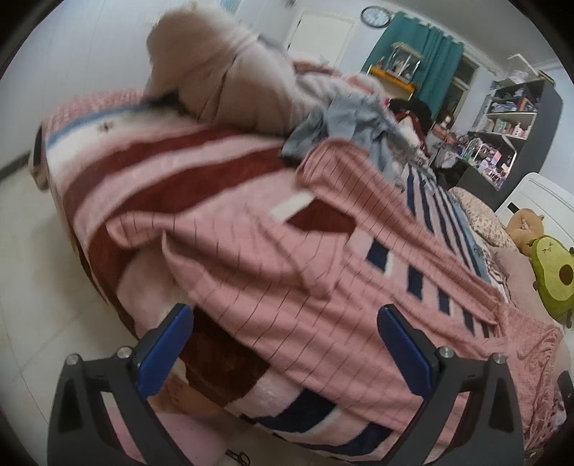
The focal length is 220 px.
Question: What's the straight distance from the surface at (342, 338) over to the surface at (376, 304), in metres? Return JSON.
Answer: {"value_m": 0.062}

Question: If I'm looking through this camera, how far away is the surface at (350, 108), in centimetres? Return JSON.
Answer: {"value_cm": 45.3}

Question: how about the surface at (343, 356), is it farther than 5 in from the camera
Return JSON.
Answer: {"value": true}

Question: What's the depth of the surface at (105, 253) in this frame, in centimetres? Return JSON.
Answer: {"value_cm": 16.1}

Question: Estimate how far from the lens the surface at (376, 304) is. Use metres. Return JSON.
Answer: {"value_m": 0.203}

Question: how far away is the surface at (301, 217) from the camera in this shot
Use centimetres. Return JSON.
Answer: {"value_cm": 27.4}

